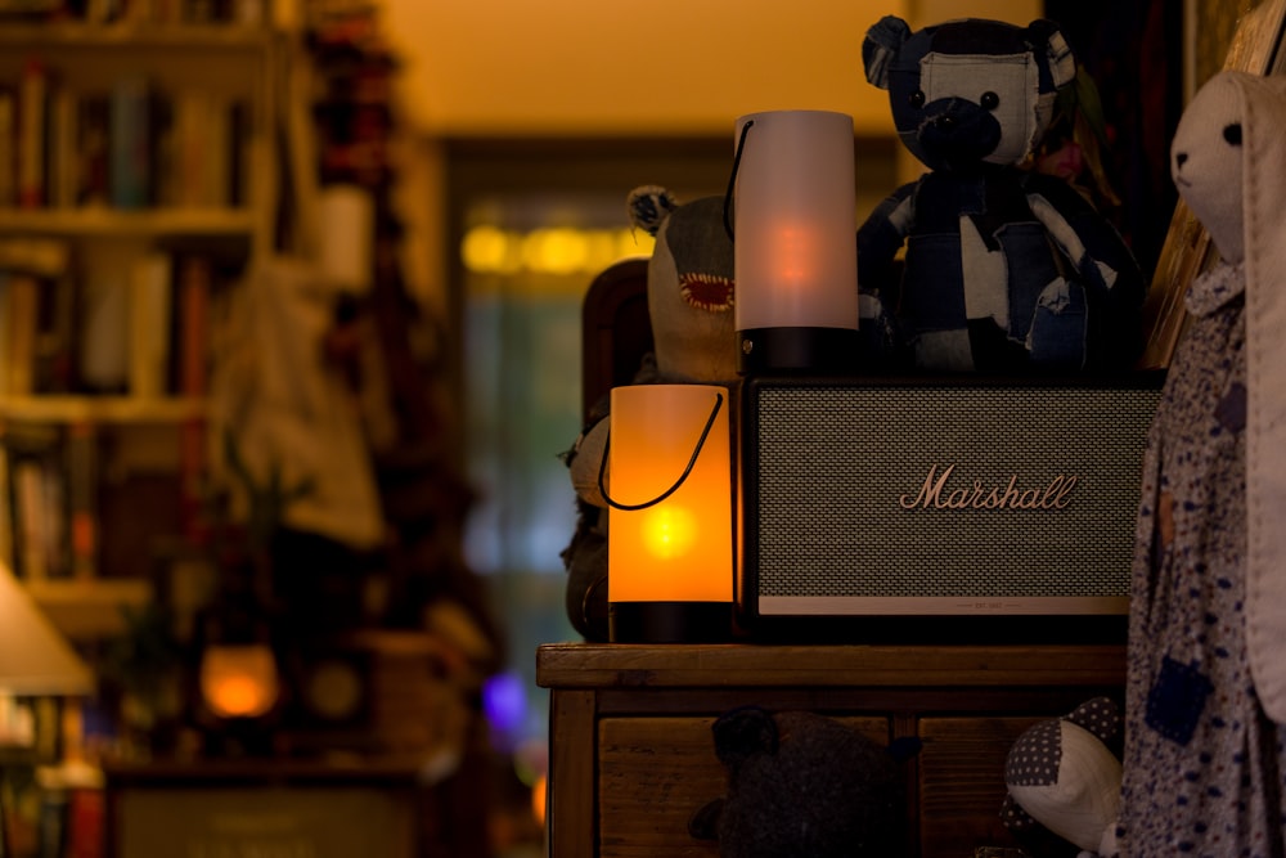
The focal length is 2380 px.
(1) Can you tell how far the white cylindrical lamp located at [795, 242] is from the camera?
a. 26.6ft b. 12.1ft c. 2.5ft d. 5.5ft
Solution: d. 5.5ft
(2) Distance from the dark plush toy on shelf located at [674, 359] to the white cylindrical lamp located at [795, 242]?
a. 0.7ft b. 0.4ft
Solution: a. 0.7ft
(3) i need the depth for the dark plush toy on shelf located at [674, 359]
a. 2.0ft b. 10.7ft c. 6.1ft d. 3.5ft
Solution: c. 6.1ft
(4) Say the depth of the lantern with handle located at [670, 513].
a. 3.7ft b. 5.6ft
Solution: b. 5.6ft
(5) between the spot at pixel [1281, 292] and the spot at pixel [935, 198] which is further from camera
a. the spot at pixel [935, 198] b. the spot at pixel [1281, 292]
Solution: a. the spot at pixel [935, 198]
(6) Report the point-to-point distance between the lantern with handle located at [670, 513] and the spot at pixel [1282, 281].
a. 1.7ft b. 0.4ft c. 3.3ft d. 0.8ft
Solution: a. 1.7ft
